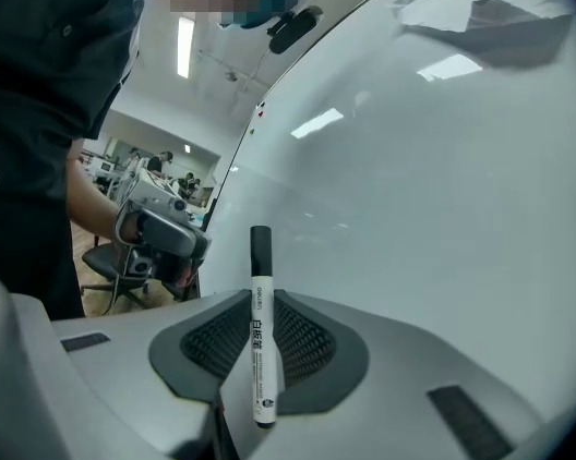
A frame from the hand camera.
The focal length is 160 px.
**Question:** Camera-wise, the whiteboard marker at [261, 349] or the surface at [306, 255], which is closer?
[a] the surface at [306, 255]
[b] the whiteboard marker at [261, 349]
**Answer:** b

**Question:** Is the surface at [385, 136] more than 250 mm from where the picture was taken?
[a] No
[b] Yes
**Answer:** a

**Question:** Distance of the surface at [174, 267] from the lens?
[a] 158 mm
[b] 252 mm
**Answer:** a

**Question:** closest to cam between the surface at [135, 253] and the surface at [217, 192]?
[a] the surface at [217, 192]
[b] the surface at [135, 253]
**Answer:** b

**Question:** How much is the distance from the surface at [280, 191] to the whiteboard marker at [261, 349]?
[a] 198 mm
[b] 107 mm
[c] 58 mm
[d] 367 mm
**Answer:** a

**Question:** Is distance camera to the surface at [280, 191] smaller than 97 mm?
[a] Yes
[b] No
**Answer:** b

